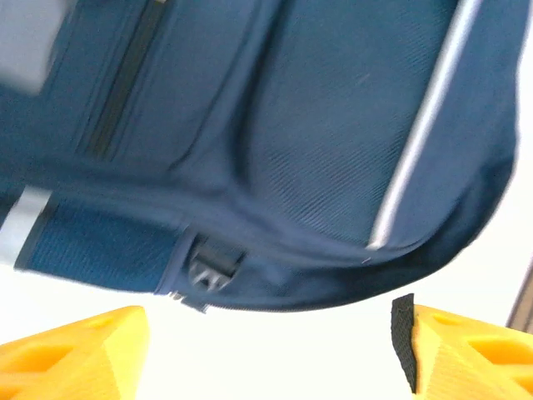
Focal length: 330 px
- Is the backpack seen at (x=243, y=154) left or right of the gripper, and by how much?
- With respect to the gripper tips, the lateral displacement of the backpack seen at (x=243, y=154) is 14 mm to the left.
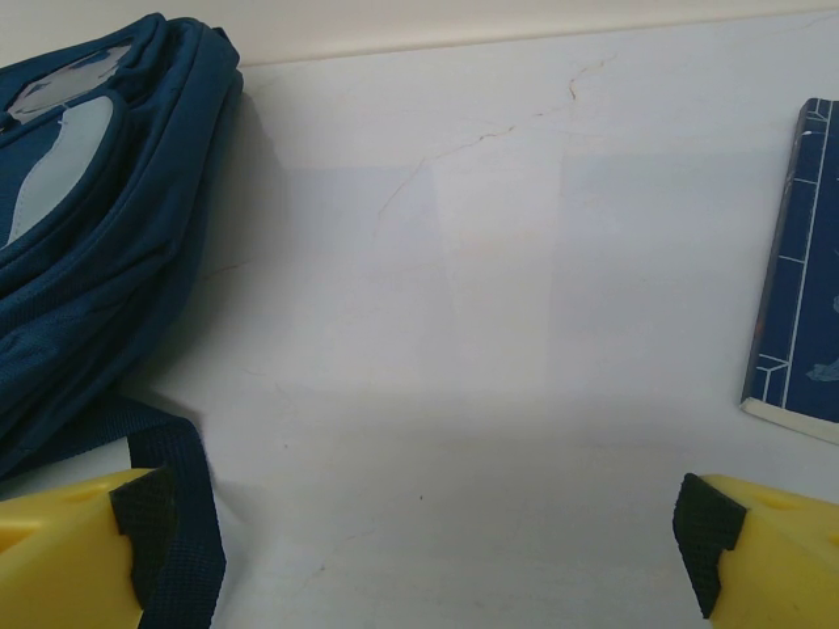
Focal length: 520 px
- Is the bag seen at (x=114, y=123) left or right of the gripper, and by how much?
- With respect to the gripper tips, the lateral displacement of the bag seen at (x=114, y=123) is 121 mm to the left.
